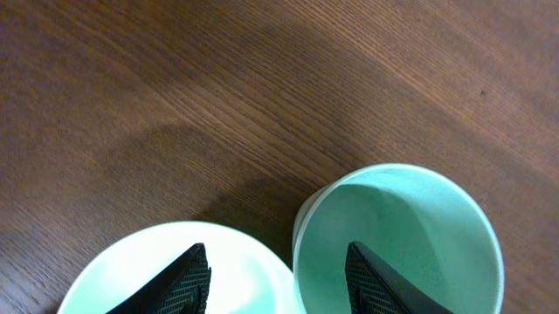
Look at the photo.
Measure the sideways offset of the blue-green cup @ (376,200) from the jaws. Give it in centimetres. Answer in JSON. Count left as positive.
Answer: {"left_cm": -5.9}
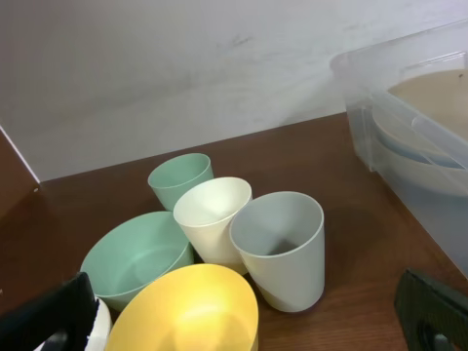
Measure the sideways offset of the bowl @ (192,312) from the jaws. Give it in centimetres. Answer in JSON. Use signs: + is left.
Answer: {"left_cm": 5.1}
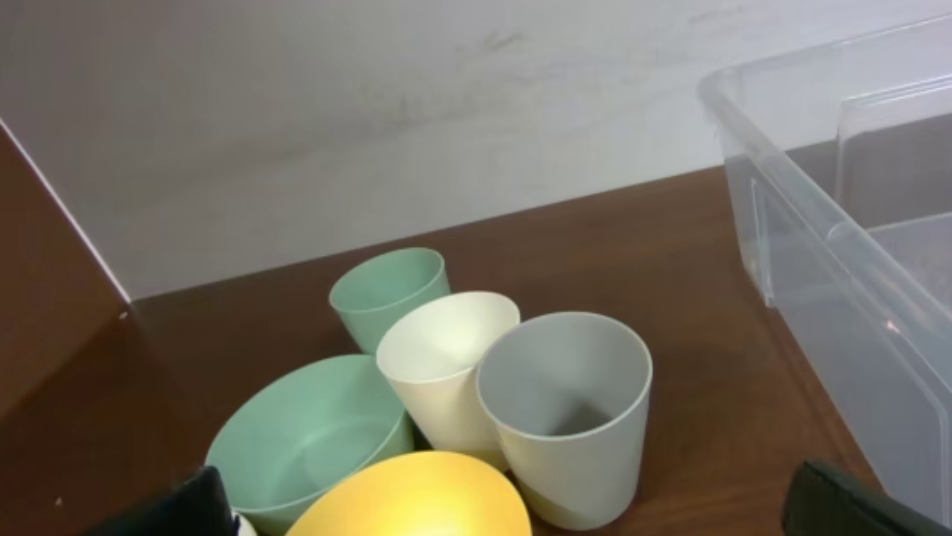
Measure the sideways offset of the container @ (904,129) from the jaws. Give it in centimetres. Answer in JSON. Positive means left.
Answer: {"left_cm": -27.4}
